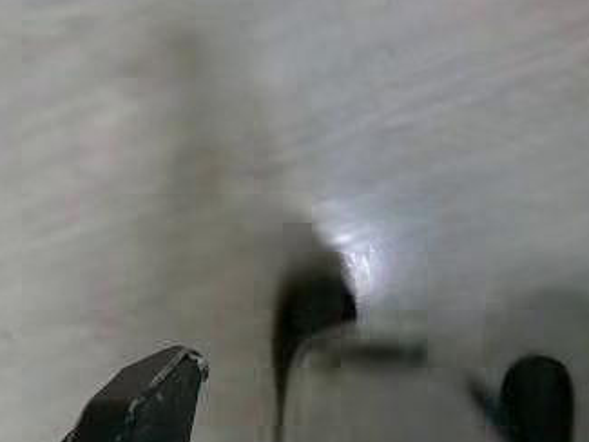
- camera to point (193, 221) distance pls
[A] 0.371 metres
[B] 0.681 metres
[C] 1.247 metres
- B
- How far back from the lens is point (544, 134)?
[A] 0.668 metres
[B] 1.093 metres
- A
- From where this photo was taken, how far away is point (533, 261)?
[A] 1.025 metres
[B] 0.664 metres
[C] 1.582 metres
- B
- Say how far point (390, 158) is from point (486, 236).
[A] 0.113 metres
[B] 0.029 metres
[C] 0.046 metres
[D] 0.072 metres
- A
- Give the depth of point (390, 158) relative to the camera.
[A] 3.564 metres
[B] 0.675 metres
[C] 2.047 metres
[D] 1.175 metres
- B
